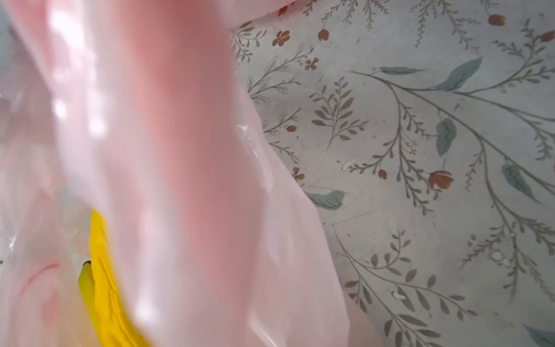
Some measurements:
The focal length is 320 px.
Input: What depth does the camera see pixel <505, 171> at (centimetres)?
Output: The camera is 20.9 cm from pixel <505, 171>.
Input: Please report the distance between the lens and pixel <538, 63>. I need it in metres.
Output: Depth: 0.224 m.
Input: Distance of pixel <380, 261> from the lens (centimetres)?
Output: It's about 21.2 cm away.
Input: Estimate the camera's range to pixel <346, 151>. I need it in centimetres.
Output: 24.6 cm from the camera.
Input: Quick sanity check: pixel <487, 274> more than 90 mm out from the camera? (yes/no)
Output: yes
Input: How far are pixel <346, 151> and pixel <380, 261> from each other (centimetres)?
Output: I'd say 7.4 cm.
